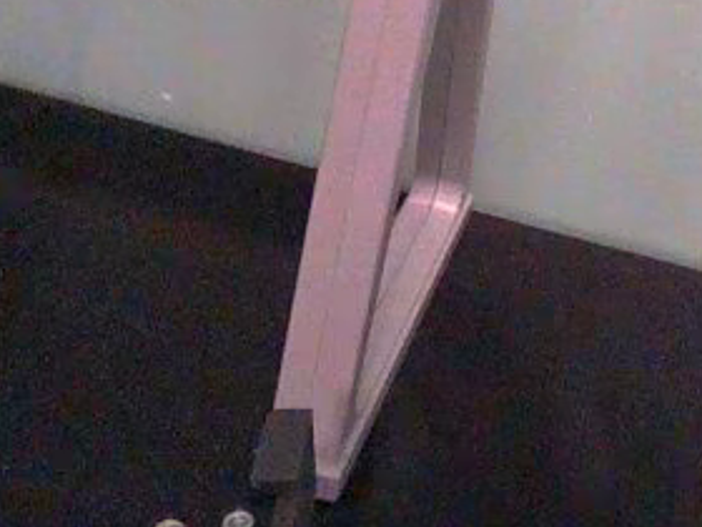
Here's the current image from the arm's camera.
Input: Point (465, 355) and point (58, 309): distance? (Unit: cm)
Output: 14.2 cm
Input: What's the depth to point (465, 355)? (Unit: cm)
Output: 35.8 cm
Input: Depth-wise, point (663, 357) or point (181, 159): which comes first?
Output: point (663, 357)
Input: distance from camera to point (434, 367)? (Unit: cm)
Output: 35.0 cm
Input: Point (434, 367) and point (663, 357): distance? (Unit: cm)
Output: 8.7 cm
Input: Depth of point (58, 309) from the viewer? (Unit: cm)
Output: 36.0 cm
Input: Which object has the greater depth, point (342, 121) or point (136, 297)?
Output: point (136, 297)
